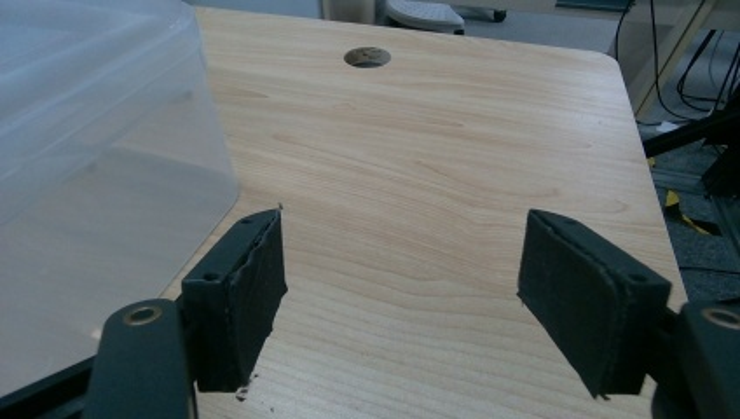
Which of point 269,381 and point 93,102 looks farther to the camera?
point 269,381

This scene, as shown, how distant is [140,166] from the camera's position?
0.171m

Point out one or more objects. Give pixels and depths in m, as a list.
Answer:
- box [95,164]: 0.149 m

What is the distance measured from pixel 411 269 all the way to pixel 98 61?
16.9 centimetres

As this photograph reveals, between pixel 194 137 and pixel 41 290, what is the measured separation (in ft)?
0.313

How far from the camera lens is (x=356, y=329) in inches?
7.40

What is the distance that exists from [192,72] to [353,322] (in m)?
0.148

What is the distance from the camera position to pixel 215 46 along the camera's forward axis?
425mm

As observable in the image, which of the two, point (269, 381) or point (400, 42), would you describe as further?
point (400, 42)

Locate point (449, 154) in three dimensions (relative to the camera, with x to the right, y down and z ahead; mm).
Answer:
(60, -42, 282)

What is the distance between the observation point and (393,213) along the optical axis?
0.792ft

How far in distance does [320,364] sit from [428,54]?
1.097ft

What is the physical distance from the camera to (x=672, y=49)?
1126mm

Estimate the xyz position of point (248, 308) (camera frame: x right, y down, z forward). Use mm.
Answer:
(-24, 19, 75)

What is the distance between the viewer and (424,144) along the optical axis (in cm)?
29.1

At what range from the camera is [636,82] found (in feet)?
4.138

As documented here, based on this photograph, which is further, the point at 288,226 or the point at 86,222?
the point at 288,226

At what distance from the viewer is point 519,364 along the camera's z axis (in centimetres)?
17.5
